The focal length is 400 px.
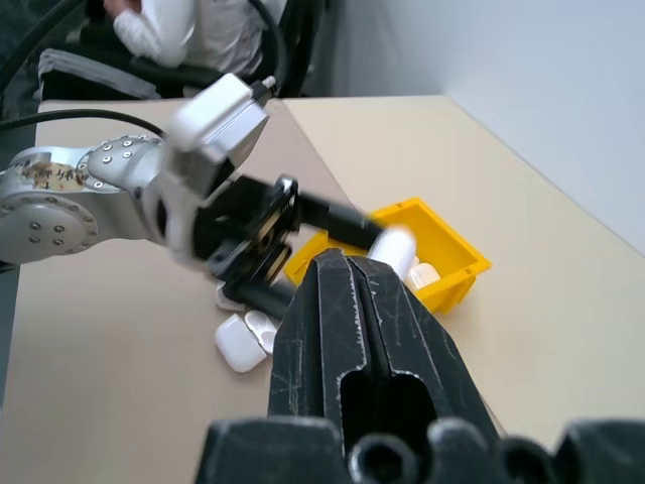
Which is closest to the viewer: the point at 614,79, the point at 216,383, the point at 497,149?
the point at 216,383

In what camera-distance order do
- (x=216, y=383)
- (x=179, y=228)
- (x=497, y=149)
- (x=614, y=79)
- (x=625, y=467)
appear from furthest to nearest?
1. (x=497, y=149)
2. (x=614, y=79)
3. (x=216, y=383)
4. (x=179, y=228)
5. (x=625, y=467)

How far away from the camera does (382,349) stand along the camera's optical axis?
0.203 feet

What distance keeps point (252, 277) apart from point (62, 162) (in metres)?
0.14

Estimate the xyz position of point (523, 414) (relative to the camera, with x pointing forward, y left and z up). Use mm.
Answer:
(361, -189, -162)

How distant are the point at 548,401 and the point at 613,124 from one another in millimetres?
432

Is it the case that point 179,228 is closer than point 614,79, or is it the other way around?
point 179,228

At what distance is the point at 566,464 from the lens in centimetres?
4.5

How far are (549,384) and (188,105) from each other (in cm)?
40.9

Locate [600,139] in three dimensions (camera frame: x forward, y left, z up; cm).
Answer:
(59.2, -42.3, 14.8)

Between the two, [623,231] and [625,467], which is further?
[623,231]

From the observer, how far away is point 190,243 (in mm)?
245

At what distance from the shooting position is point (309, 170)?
0.58 meters

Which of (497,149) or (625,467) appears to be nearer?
(625,467)

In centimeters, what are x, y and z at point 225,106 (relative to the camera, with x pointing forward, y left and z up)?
(18.2, 4.2, 6.1)

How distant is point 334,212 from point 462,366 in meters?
0.19

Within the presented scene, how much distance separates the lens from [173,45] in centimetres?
95.5

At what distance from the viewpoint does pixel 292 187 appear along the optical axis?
0.830ft

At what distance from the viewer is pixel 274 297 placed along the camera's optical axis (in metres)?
0.22

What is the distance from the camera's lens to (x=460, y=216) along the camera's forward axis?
1.838 feet

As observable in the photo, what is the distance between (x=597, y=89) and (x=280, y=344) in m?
0.71

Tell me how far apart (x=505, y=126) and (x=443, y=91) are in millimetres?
178

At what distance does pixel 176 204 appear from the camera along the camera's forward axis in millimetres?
227
